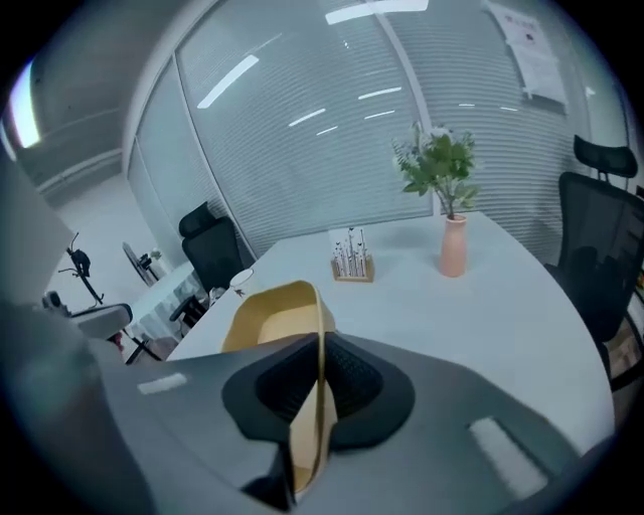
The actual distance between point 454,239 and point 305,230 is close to 65.8 centimeters.
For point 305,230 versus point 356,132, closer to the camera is point 356,132.
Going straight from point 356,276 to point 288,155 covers 58.9 centimeters.
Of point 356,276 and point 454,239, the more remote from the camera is point 356,276.
